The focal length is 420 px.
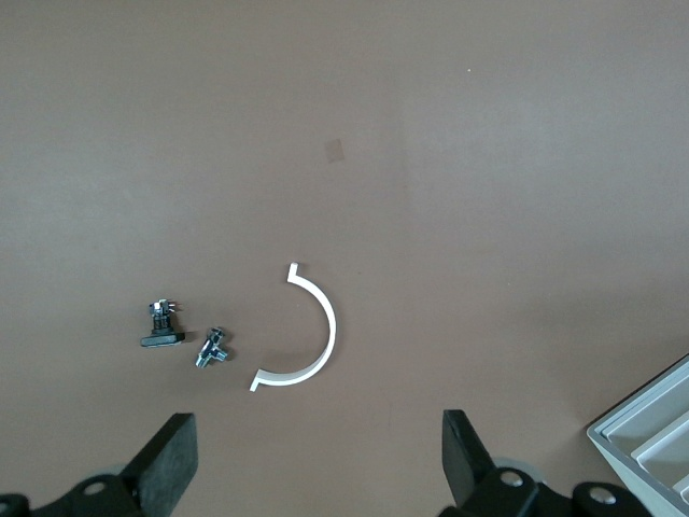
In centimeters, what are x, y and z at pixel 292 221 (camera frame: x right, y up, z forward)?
(-7.8, 5.9, 58.9)

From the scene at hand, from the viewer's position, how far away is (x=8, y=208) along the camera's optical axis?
0.58 meters

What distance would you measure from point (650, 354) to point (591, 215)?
9.13 inches

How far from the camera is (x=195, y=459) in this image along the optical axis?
0.517 feet

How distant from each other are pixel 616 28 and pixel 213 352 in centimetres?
71.6

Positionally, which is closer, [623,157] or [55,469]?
[623,157]

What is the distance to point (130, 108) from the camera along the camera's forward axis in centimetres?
56.7

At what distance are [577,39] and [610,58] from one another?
0.05 m

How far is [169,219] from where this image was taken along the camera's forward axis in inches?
23.08

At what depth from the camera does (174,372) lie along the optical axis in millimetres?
613

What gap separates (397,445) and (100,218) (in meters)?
0.55

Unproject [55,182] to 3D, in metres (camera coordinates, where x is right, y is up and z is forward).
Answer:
(-0.409, 0.113, 0.578)

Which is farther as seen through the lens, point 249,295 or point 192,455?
point 249,295

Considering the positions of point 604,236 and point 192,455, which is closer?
point 192,455

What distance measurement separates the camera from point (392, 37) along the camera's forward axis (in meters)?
0.56

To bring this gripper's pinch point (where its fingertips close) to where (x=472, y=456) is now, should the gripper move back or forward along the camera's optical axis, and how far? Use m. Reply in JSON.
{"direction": "back", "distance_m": 0.048}

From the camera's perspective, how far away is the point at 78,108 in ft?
1.86

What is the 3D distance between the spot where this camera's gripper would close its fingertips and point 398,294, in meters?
0.45

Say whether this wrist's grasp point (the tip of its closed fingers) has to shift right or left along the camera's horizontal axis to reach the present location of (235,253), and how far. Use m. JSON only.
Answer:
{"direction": "left", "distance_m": 0.150}

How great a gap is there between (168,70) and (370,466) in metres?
0.64

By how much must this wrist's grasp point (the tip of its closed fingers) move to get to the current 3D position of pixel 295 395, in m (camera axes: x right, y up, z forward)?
(-0.068, -0.135, 0.456)

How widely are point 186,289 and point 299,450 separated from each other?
296mm

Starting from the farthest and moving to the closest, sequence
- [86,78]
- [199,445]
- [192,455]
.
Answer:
[199,445], [86,78], [192,455]

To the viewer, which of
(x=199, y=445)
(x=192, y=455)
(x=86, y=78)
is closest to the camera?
(x=192, y=455)

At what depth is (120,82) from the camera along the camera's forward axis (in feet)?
1.85

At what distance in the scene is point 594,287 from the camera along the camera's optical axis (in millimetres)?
608

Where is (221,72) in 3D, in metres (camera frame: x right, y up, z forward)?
(-0.172, 0.259, 0.563)
